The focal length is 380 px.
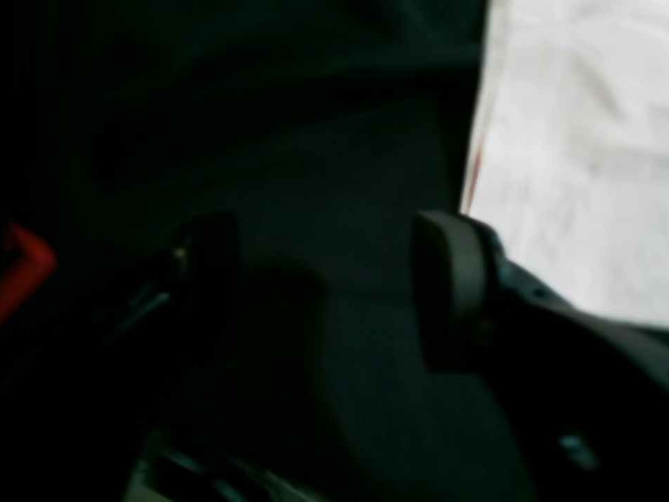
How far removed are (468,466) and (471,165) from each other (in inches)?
4.79

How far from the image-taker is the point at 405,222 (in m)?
0.169

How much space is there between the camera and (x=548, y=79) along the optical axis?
6.92 inches

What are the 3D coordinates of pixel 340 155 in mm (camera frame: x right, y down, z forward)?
(3, -47, 188)

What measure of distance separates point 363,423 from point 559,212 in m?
0.116

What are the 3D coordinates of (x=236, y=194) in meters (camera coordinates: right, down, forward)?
(-0.050, -0.029, 0.192)

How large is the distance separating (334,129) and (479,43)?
3.36 inches

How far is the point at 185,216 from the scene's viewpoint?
192 millimetres

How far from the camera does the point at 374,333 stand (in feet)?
0.505

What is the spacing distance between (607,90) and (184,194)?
0.206 metres

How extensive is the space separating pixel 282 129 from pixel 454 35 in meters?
0.103

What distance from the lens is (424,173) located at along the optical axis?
17.5cm

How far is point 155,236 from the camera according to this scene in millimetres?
192

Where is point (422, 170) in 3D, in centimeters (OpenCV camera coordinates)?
(4.1, -3.7, 17.6)

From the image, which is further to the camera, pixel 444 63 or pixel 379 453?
pixel 444 63

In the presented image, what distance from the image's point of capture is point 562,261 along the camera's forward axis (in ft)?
0.491

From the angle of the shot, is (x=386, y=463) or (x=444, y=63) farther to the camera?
(x=444, y=63)

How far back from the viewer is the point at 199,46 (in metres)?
0.208

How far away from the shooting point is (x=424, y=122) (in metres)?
0.185

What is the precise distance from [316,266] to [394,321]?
0.042 meters
